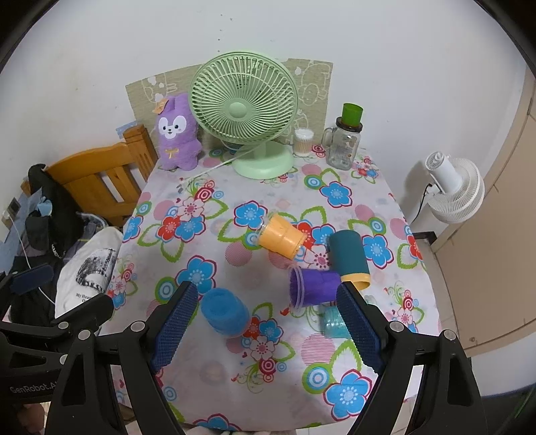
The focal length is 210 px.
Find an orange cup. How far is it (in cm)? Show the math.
Position in the image: (278, 236)
Edges: (262, 225), (299, 248)
Apparent span = √((299 − 262)² + (248 − 225)²) = 44 px
Physical span ≈ 7.7 cm
Distance from the camera = focal length × physical span / apparent span = 210 × 7.7 / 44 = 36.8 cm
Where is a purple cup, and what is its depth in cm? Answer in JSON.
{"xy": [311, 286], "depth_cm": 29.3}
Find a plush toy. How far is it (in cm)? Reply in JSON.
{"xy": [179, 147], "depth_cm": 50.5}
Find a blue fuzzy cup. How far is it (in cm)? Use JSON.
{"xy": [226, 313], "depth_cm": 25.8}
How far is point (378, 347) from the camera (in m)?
0.063
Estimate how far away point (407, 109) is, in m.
0.498
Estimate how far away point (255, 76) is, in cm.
27.7
